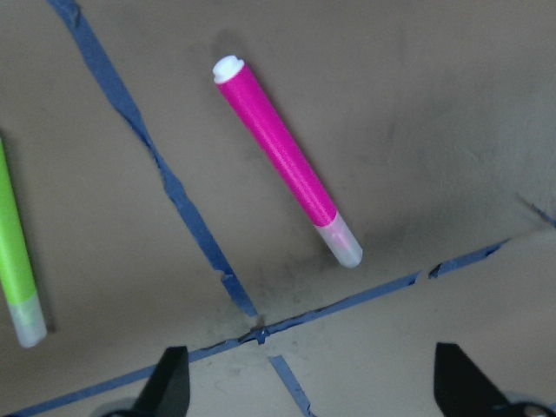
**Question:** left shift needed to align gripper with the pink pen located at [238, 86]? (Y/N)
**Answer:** Y

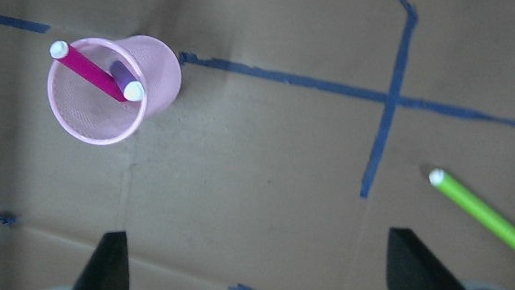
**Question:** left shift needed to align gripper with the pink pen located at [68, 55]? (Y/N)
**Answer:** Y

